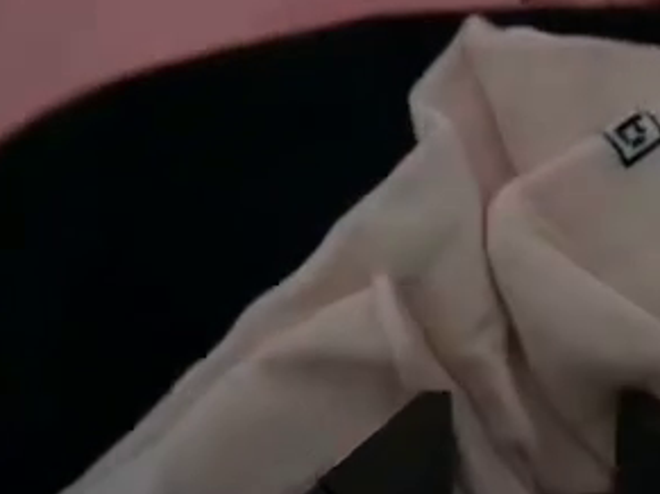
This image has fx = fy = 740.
Range to the pale pink garment located at <597, 275>? About 8.9 cm.
Can you tell how far the spot at pixel <459, 141> is from the camera? About 9.4 cm.
Depth reading at the spot at pixel <647, 60>? About 9.9 cm.
How far is it from the pale pink garment located at <597, 275> over to the spot at pixel <400, 309>? About 2.5 cm.
